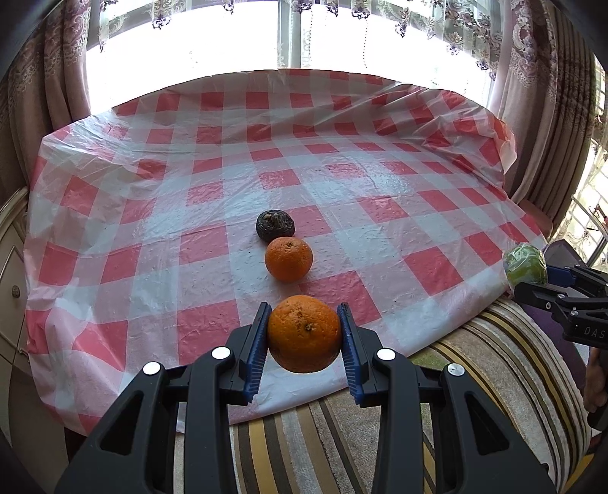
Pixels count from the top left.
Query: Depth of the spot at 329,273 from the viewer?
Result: 21.8cm
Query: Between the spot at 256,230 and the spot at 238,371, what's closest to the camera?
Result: the spot at 238,371
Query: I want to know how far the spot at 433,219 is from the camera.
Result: 28.5cm
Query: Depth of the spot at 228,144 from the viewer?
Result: 44.9cm
